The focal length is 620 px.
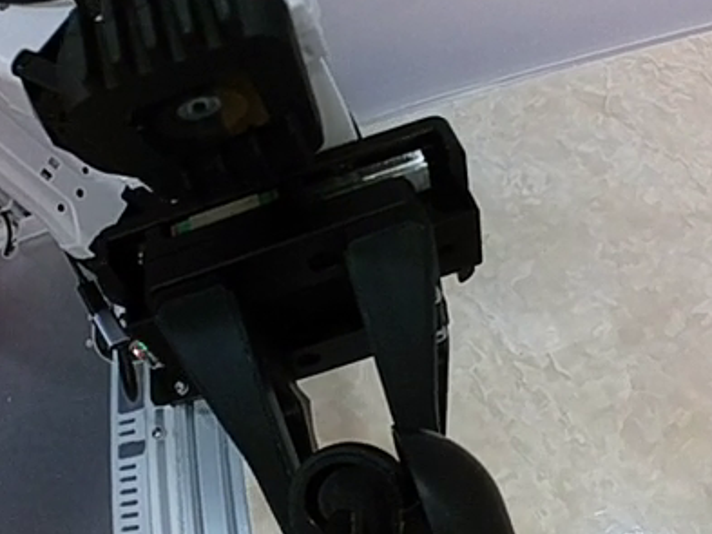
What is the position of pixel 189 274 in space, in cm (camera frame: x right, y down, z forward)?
(-4.0, 0.2, 14.4)

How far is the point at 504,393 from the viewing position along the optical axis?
0.464m

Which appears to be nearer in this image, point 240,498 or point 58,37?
point 58,37

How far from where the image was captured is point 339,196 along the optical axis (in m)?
0.150

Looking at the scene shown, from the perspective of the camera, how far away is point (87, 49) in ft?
0.251

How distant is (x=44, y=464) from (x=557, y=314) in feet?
1.608

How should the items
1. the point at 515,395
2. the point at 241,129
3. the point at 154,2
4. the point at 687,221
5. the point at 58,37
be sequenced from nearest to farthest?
1. the point at 154,2
2. the point at 241,129
3. the point at 58,37
4. the point at 515,395
5. the point at 687,221

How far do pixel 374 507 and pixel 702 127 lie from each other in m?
0.581

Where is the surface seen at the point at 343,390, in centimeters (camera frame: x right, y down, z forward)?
(-1.0, 10.1, 50.0)

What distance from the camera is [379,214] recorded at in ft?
0.471

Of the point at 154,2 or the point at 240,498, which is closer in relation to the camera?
the point at 154,2

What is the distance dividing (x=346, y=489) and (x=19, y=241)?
726 millimetres

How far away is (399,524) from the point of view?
9.2cm

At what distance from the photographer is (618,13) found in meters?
0.624

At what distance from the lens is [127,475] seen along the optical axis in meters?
0.503

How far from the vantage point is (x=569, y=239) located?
51.7 cm

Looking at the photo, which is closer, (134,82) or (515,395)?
(134,82)

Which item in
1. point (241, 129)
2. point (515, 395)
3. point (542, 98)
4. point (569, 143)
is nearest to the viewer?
point (241, 129)

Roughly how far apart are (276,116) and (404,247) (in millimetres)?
49

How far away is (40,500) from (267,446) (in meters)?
0.504

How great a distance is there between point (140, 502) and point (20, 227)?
1.345 ft

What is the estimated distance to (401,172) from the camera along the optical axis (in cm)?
15.6

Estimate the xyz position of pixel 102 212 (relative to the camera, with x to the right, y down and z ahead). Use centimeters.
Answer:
(-18.9, -3.8, 43.3)
